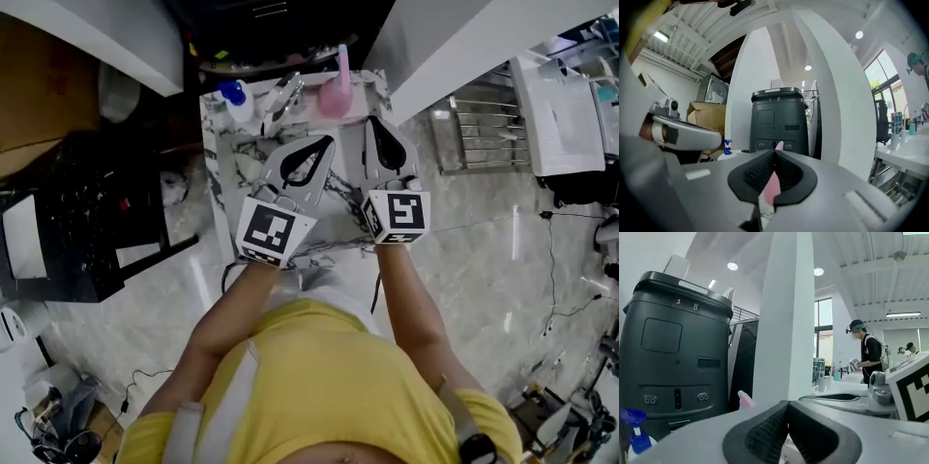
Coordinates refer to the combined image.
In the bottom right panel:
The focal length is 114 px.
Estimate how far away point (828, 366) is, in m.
5.238
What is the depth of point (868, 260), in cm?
153.0
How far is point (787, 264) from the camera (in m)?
0.525
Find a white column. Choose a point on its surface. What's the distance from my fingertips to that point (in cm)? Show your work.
Where the fingertips would meet: at (793, 399), depth: about 11.0 cm
White column: at (785, 307), depth: about 48.9 cm
Forward = object depth - fingertip depth = 48.9 - 11.0 = 37.9 cm
Right of the fingertips: about -0.6 cm
Down from the fingertips: about -22.9 cm
Straight-line distance = sqrt(forward^2 + right^2 + down^2) = sqrt(37.9^2 + (-0.6)^2 + (-22.9)^2) = 44.3 cm
